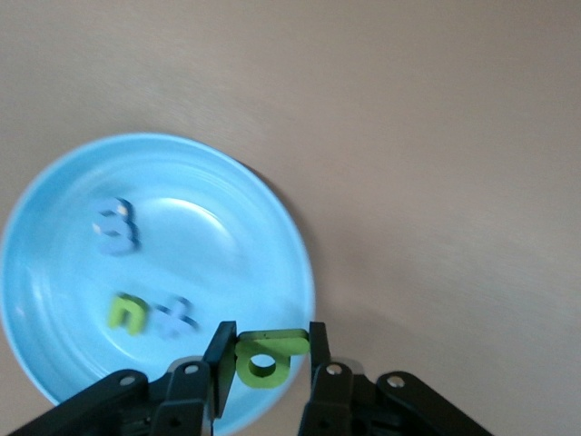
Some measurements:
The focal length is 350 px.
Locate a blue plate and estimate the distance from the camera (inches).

<272, 226>, 8.6 in

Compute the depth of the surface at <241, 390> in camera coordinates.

It's roughly 9.1 in from the lens.

